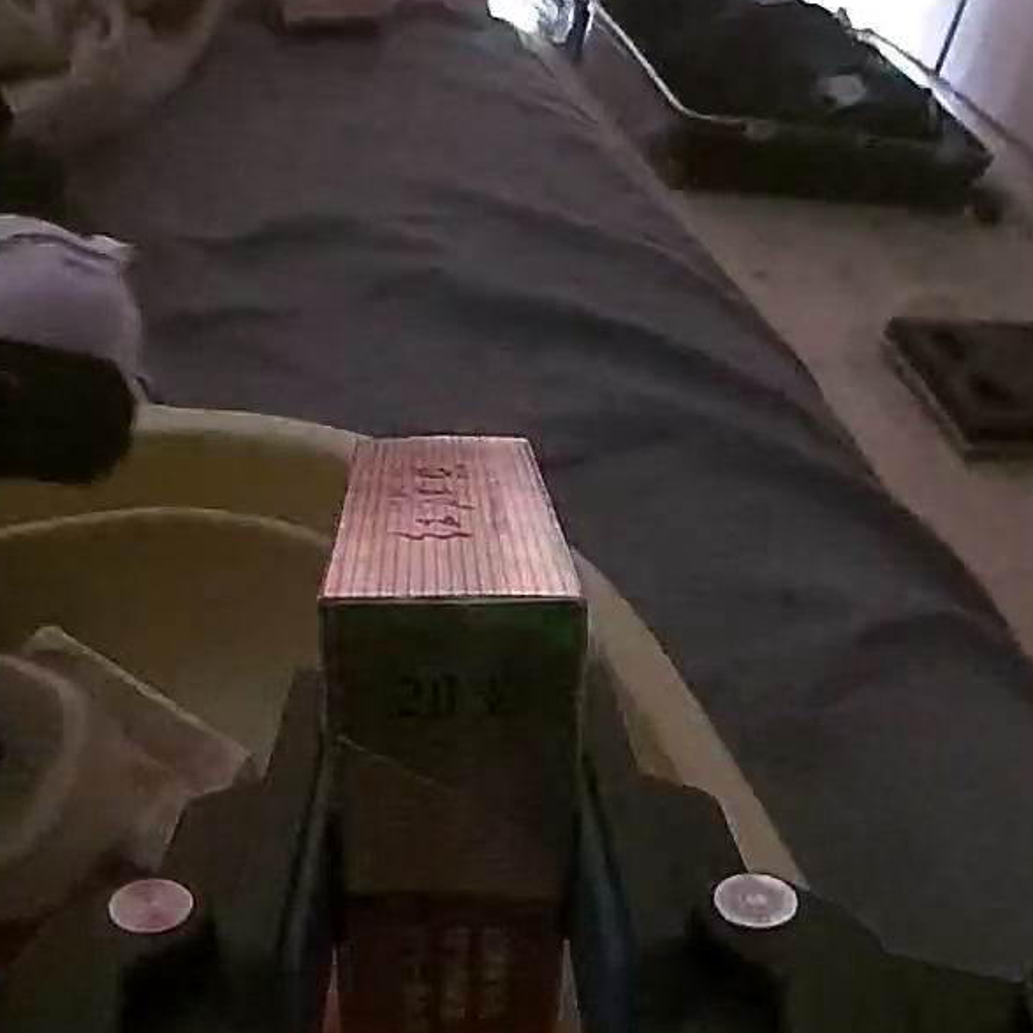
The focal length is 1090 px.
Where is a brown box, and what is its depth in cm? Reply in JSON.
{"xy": [453, 604], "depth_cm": 8.8}
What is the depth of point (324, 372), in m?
0.32
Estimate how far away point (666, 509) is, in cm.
28.8
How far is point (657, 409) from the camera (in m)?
0.32
